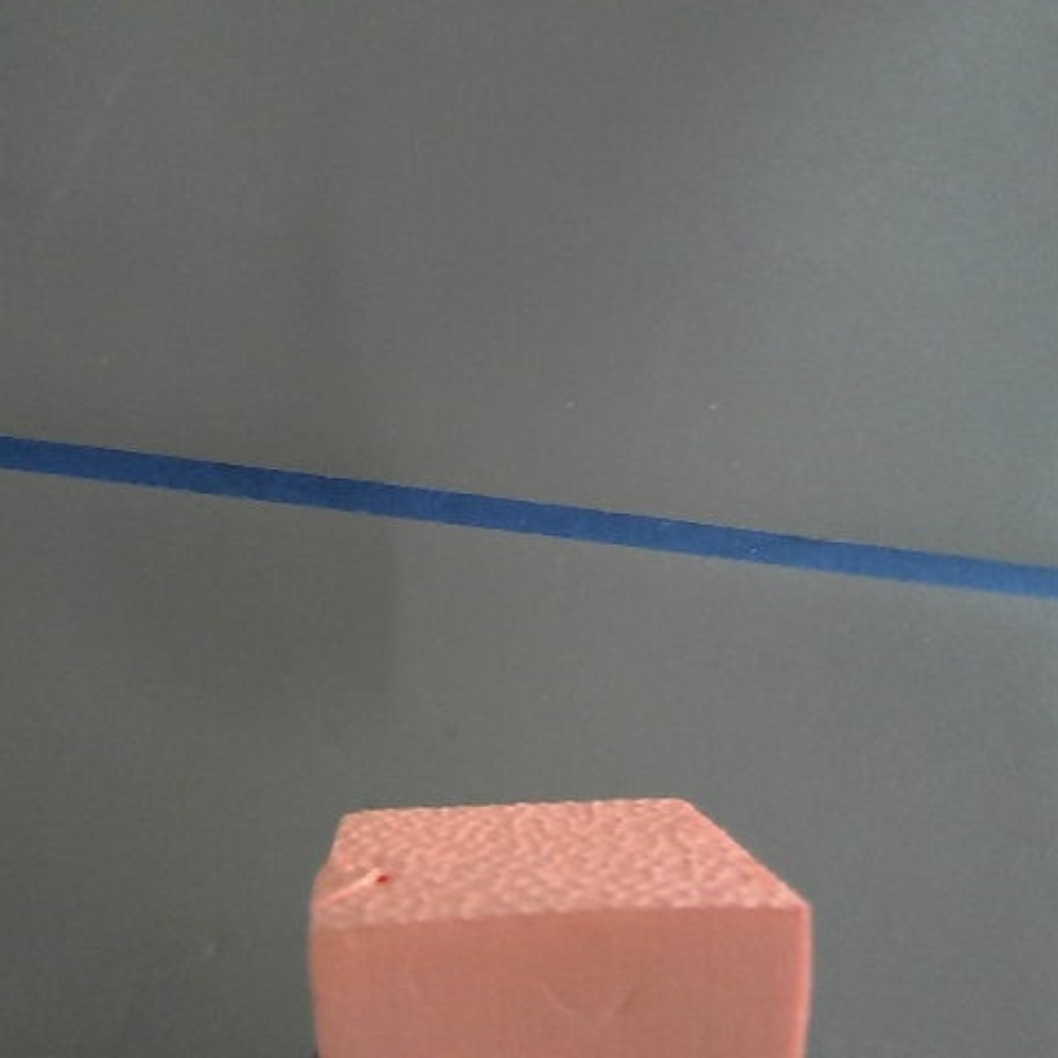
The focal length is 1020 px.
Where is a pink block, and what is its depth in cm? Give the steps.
Pixel: (576, 926)
Edges: (311, 929), (810, 929)
Size in the image = 810 - 311 = 499 px
Real size: about 5.5 cm
Distance from the camera = focal length * real size / size in the image = 1020 * 5.5 / 499 = 11.2 cm
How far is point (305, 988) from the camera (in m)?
0.288
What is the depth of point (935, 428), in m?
0.304
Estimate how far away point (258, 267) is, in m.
0.304
